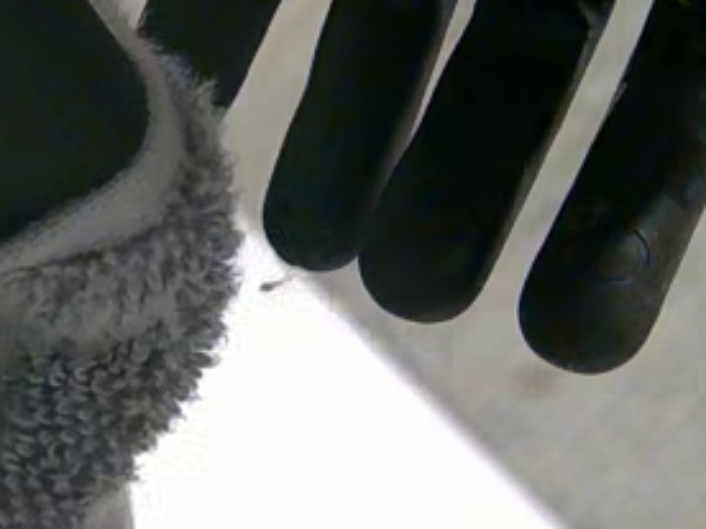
Comparing how far the spot at pixel 223,486 and the spot at pixel 298,433 are from the camera, the nearer is the spot at pixel 223,486.
The distance between the lens and the spot at pixel 479,328 is 76.9 cm.
The camera is separated from the spot at pixel 326,509 by 58.9 cm.
The distance from the camera to the spot at pixel 351,315 comes out to 80.4 cm.
Of the spot at pixel 290,448 and the spot at pixel 443,445, the more distant from the viewpoint is the spot at pixel 443,445.
A straight line from the spot at pixel 290,448 to the spot at pixel 479,328 would be 21.4 cm long.
